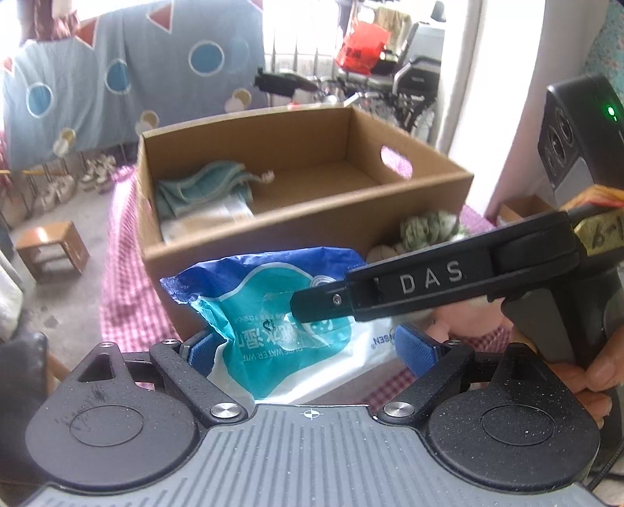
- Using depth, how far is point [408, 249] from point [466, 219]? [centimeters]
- 25.4cm
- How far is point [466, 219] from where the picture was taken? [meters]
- 0.440m
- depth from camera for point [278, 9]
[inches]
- 48.5in
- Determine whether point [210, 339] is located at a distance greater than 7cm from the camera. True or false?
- True
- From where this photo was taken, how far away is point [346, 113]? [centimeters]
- 46.6cm
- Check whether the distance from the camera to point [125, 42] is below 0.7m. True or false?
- False
